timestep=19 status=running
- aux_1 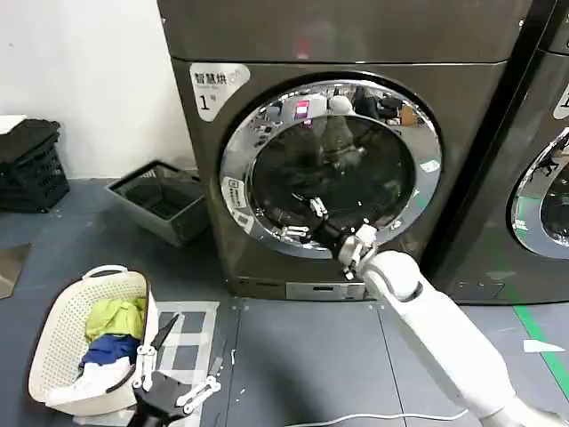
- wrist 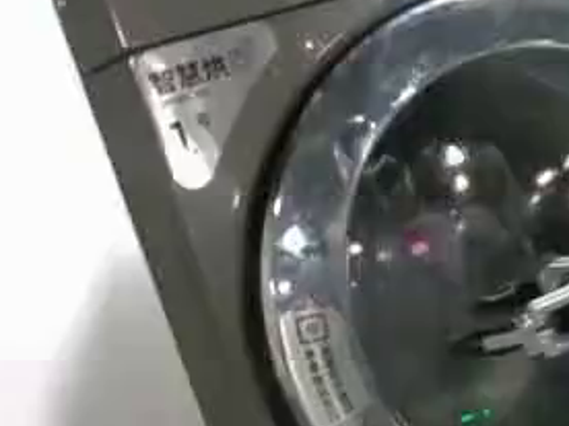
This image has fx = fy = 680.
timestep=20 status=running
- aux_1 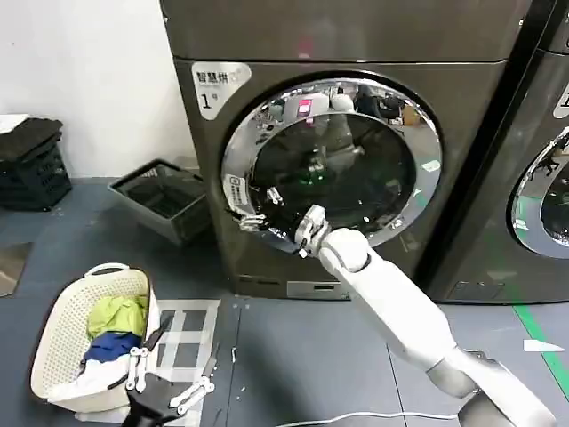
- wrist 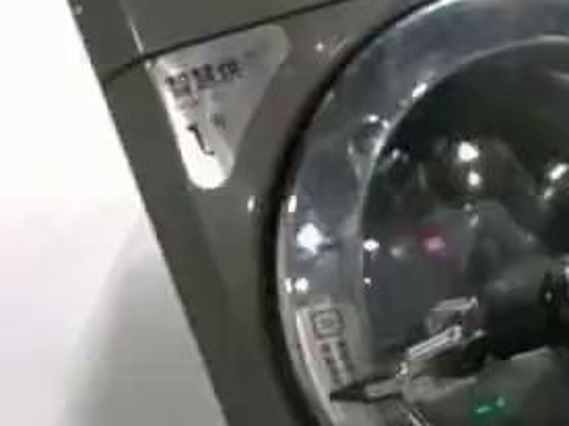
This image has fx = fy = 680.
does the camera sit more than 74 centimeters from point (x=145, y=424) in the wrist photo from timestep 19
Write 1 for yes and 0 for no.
1
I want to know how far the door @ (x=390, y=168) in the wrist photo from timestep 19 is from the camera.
64.8 centimeters
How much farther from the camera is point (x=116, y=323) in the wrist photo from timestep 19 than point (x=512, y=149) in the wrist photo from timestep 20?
59.0 centimeters
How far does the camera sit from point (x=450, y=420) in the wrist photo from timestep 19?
62.7 centimeters
